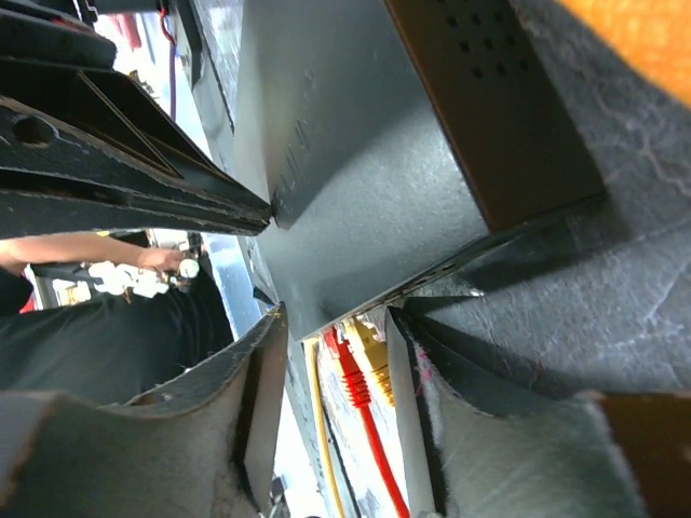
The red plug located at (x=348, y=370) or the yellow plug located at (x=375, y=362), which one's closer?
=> The yellow plug.
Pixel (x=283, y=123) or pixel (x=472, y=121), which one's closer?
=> Pixel (x=472, y=121).
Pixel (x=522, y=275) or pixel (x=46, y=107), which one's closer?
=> Pixel (x=522, y=275).
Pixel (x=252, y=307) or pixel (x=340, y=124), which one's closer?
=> Pixel (x=340, y=124).
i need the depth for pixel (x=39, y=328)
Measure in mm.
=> 857 millimetres.
